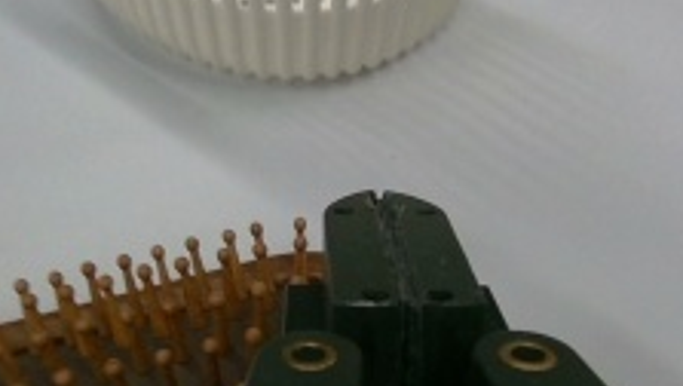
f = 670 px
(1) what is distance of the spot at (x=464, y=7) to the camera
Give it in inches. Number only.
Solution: 9.5
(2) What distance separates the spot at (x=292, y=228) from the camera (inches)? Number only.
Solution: 7.1
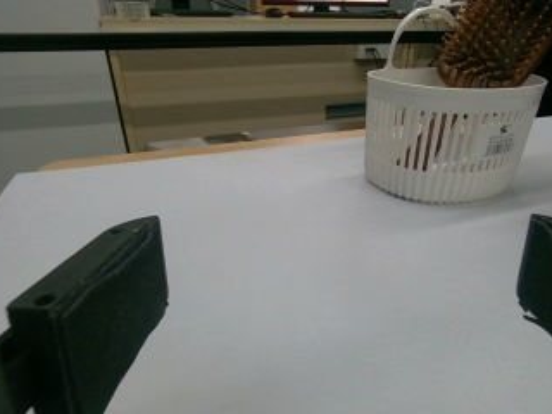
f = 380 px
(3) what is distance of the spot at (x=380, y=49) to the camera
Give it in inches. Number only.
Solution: 59.0
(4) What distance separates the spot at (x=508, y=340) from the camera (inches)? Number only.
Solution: 7.4
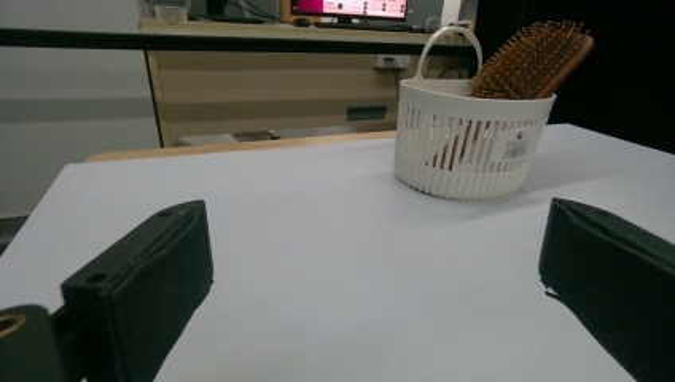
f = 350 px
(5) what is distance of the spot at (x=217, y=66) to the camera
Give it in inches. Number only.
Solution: 51.3
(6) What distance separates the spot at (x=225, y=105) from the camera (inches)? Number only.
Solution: 54.6
